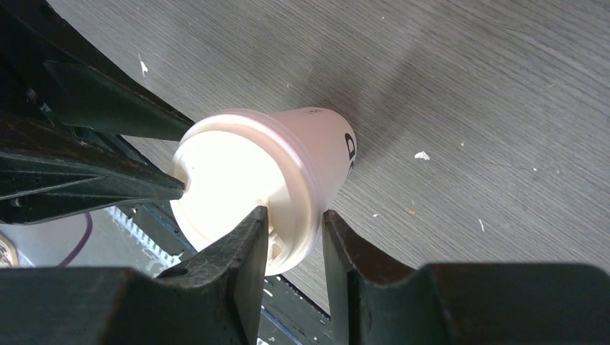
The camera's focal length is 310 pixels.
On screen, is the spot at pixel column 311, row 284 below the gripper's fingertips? yes
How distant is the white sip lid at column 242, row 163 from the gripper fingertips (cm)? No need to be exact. about 3 centimetres
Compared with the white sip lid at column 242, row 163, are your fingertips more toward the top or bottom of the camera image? bottom
